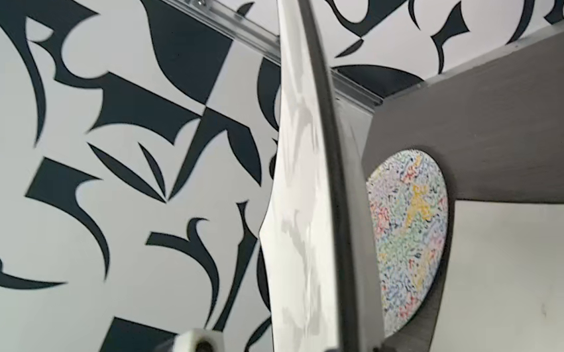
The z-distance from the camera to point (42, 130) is 70.5 cm.
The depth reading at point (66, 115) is 71.7 cm.
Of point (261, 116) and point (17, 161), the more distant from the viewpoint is point (261, 116).
